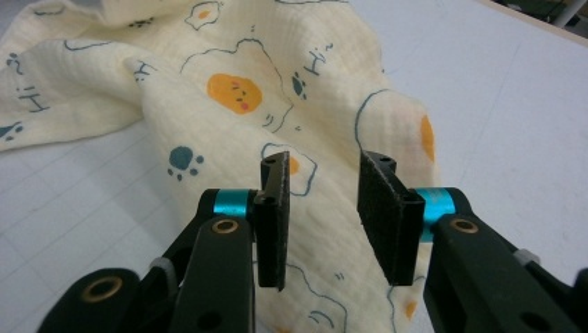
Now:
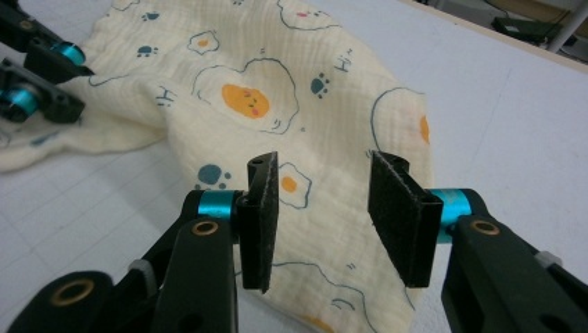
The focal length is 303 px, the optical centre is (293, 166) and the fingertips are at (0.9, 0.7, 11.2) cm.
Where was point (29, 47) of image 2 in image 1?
out of view
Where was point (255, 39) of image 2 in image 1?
[248, 13]
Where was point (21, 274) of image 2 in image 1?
out of view
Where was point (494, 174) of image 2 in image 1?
[500, 155]
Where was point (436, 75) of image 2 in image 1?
[440, 51]
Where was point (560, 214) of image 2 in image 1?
[568, 197]
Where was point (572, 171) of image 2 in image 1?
[580, 152]
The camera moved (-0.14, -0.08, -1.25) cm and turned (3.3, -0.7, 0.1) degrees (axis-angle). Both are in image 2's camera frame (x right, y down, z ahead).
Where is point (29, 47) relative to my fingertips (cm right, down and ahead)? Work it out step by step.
Same point in image 1: out of view, so can't triangulate
Estimated depth ≈ 17.8 cm
Right of the camera ≈ -15.7 cm
Down from the camera ≈ -7.0 cm
From the fingertips = (right, down, depth) - fingertips = (-15.7, -7.0, 17.8) - (0.9, 0.7, 11.2) = (-16.6, -7.7, 6.6) cm
Would closing now pinch that exact spot? no
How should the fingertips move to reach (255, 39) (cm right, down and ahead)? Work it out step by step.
Same point in image 1: (248, 13)
Lens distortion: small
With the camera's turn undone = (248, 13) rotated by (-3.3, 0.7, -0.1) degrees = (253, 35)
Disparity in y = 35 - 39 = -4 px, too small to triangulate
Estimated depth ≈ 22.6 cm
Right of the camera = (x - centre x) · depth / focal length = (255 - 293) · 22.6 / 303 = -2.8 cm
Down from the camera = (y - centre y) · depth / focal length = (39 - 166) · 22.6 / 303 = -9.5 cm
From the fingertips = (right, down, depth) - fingertips = (-2.8, -9.5, 22.6) - (0.9, 0.7, 11.2) = (-3.7, -10.2, 11.4) cm
Would closing now pinch that exact spot? no
